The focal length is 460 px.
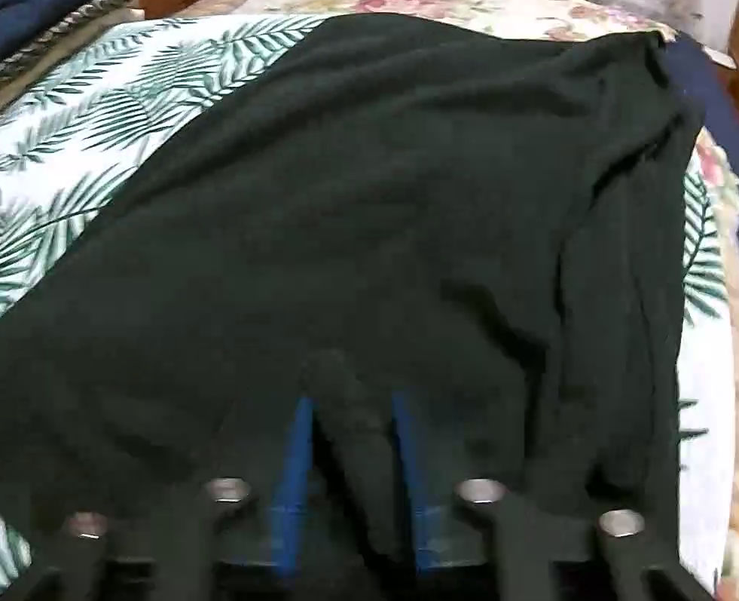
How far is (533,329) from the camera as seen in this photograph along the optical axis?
0.442 feet

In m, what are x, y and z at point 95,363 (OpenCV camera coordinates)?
(-0.089, 0.022, 0.134)

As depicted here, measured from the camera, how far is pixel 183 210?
0.564 feet

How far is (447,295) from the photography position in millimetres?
147

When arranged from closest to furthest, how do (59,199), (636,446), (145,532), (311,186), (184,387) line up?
(145,532), (636,446), (184,387), (311,186), (59,199)

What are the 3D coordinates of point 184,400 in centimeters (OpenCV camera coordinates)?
(-5.6, 3.1, 13.2)

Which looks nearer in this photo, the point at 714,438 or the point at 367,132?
the point at 714,438

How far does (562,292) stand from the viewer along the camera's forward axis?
14.2cm

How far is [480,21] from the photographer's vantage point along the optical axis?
920 millimetres

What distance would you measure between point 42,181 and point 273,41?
183mm

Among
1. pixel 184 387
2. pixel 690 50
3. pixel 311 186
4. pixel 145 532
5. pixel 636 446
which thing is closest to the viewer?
pixel 145 532

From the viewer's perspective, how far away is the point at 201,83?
264mm

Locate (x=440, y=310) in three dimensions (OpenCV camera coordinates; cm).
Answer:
(2.2, 0.3, 14.4)

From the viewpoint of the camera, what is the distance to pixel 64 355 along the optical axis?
0.441 ft

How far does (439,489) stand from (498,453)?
42mm

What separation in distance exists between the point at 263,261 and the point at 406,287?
50mm

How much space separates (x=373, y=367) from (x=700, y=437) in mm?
111

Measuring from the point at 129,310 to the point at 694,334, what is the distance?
20.2 cm

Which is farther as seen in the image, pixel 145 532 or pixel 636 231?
pixel 636 231

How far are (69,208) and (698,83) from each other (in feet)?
3.789

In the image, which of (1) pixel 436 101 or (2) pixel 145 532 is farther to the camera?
(1) pixel 436 101

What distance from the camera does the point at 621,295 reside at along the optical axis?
0.452ft

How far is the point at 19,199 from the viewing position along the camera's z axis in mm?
214
